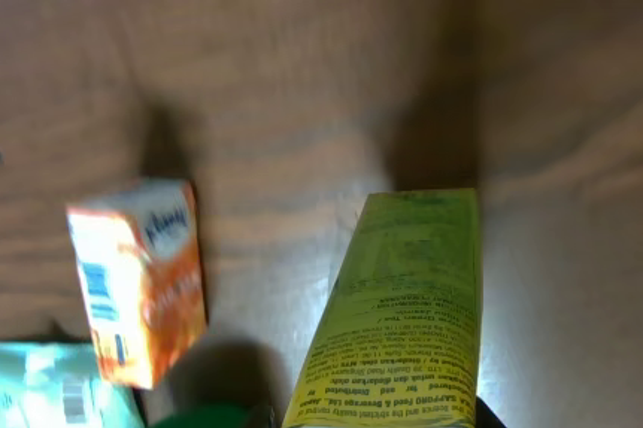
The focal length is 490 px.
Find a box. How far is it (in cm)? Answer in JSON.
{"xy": [133, 228], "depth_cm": 17.2}
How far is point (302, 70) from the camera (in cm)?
18.9
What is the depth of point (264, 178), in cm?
20.8
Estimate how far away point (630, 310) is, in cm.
20.2
